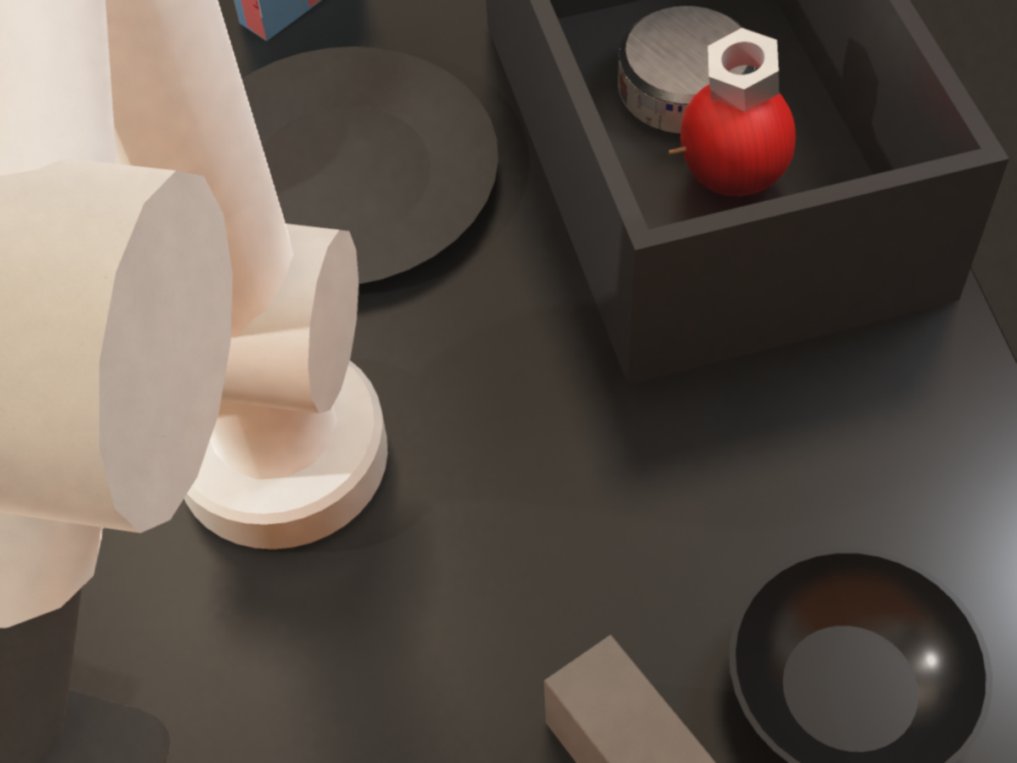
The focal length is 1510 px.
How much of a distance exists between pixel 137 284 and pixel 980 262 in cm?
151.8

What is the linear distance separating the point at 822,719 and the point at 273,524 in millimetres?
289

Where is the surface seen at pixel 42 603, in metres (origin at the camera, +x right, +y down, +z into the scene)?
(-0.120, 0.057, 0.390)

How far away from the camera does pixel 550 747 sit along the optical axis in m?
0.731

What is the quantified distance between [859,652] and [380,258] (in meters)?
0.351

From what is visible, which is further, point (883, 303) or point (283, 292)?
point (883, 303)

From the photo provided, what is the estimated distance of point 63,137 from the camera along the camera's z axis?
1.163 feet

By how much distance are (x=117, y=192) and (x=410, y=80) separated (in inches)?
25.50

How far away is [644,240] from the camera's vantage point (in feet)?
2.459

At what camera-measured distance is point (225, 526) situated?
2.567 feet

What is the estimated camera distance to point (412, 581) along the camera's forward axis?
2.570 feet

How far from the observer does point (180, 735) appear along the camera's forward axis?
741 mm

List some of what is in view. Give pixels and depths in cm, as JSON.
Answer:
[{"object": "plate", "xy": [375, 151], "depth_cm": 94.5}]

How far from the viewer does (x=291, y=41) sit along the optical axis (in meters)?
1.008

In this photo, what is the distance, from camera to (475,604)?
0.775 meters

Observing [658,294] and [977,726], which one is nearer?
[977,726]

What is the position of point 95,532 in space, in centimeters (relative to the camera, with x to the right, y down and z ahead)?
(-10.8, 4.0, 39.7)

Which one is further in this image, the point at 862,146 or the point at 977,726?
the point at 862,146
